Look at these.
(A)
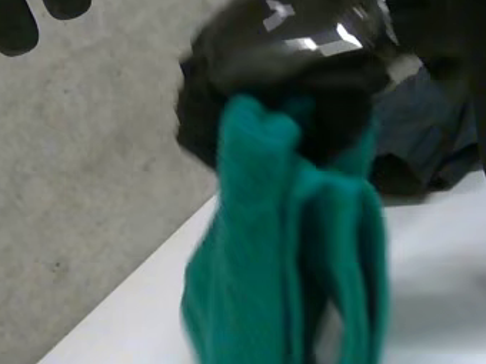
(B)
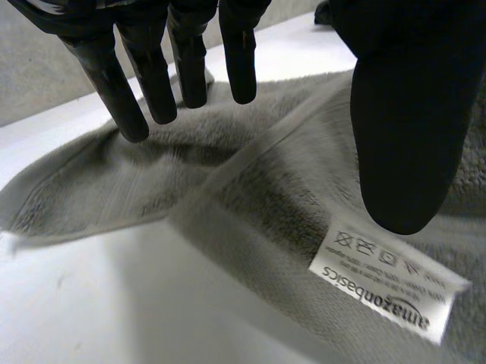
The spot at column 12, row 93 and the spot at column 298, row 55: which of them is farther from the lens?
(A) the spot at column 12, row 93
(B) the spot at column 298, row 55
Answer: (A)
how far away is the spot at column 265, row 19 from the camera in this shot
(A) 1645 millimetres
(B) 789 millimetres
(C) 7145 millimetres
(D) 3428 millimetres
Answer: (B)
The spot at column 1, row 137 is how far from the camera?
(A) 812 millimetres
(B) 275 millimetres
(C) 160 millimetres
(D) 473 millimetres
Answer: (D)
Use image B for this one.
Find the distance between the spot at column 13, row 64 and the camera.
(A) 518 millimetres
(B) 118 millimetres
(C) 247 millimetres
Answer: (A)
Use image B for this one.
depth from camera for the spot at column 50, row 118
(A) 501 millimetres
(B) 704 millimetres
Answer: (A)
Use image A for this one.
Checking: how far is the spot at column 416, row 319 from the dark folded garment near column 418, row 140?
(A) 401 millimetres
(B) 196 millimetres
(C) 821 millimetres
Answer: (B)
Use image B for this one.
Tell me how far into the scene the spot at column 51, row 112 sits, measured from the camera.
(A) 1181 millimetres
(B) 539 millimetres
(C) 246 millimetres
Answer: (B)
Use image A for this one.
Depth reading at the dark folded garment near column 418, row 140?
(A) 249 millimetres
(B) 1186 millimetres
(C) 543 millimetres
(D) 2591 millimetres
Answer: (C)
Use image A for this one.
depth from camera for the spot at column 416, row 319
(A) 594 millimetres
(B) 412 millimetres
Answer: (B)
